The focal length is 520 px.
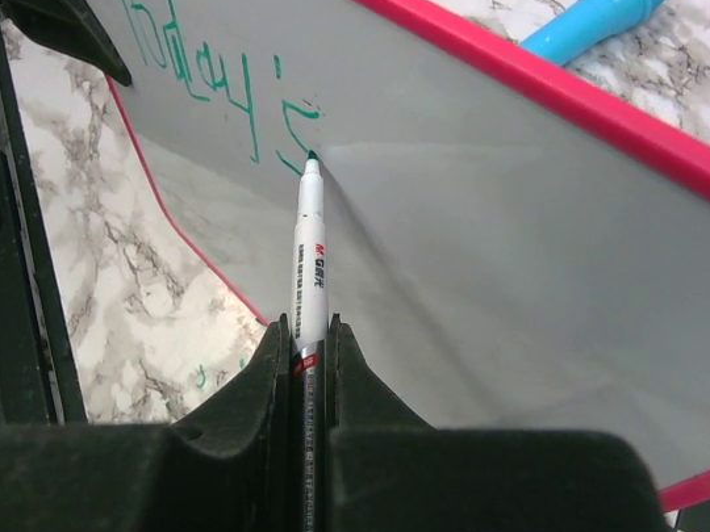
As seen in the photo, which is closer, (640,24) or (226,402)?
(226,402)

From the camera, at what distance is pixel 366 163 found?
166mm

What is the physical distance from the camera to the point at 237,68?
0.19 m

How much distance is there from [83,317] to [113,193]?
12.7 cm

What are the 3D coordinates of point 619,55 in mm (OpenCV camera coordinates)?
(212, -168, 417)

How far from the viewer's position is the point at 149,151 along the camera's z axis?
1.118ft

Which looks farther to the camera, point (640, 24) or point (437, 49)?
point (640, 24)

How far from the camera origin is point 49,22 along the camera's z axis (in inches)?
11.49

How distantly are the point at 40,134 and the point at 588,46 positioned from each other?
0.56 m

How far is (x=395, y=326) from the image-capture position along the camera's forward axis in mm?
216

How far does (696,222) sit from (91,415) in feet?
1.48

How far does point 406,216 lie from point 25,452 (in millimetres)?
142

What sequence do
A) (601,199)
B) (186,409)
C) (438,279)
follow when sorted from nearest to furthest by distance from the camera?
1. (601,199)
2. (438,279)
3. (186,409)

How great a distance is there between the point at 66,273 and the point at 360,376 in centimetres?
47.5

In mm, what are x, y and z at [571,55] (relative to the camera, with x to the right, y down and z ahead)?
(169, -164, 407)

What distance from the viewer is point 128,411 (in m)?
0.41

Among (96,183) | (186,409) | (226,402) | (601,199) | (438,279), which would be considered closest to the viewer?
(226,402)

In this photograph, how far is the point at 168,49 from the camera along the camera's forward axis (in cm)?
22.7

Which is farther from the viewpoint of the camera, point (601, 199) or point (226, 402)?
point (601, 199)

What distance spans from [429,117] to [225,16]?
0.300 ft

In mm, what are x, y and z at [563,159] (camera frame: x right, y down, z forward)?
(45, -23, 113)

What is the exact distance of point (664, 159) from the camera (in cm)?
9.8

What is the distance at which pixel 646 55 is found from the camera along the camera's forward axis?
41.1cm
